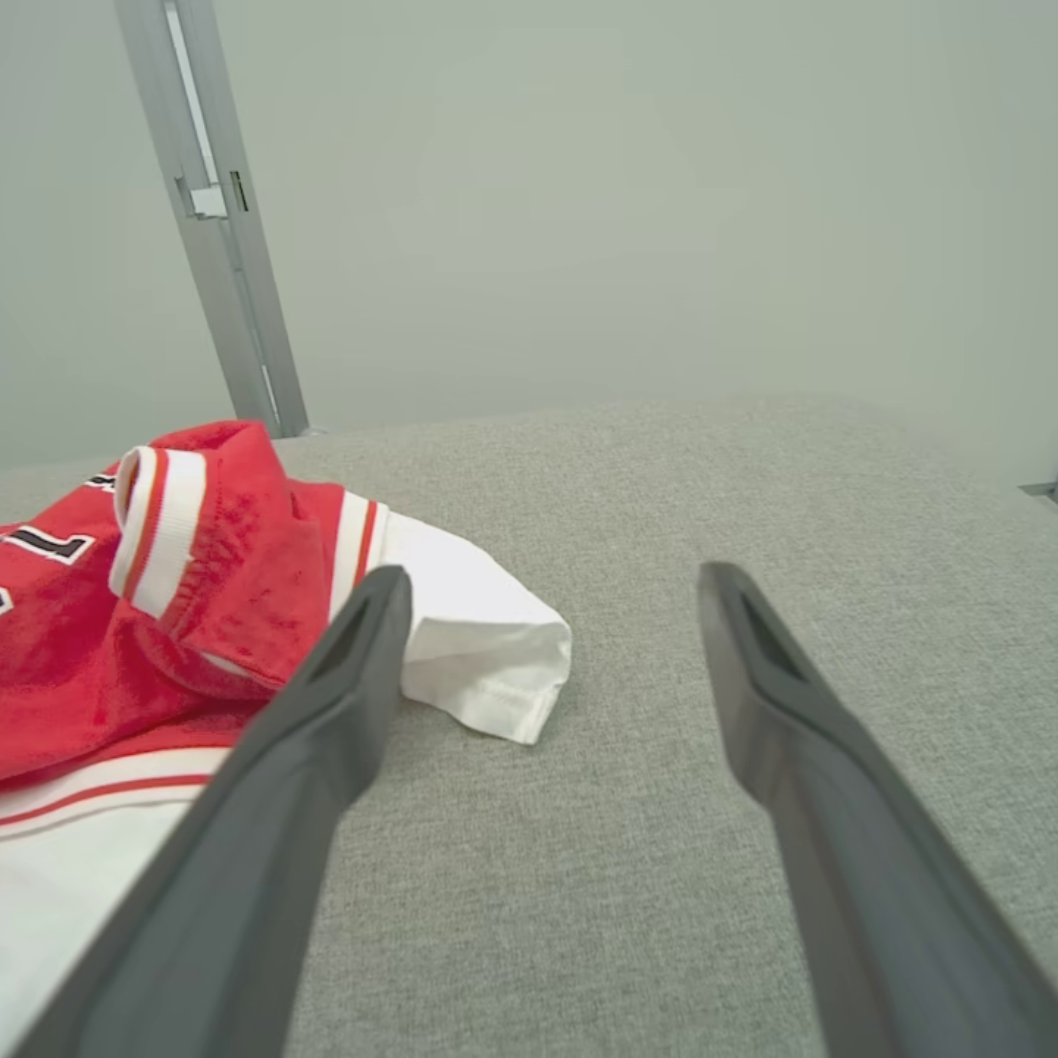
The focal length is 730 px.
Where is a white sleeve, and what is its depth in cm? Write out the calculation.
Location: (487, 651)
Edges: (422, 702), (493, 560)
Span in pixels = sqrt((493 - 422)**2 + (702 - 560)**2) = 159 px
Real span ~ 5.6 cm
Depth = focal length * real span / span in pixels = 730 * 5.6 / 159 = 25.7 cm
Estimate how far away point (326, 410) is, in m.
0.793
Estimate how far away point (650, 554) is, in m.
0.330
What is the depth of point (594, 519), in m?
0.357
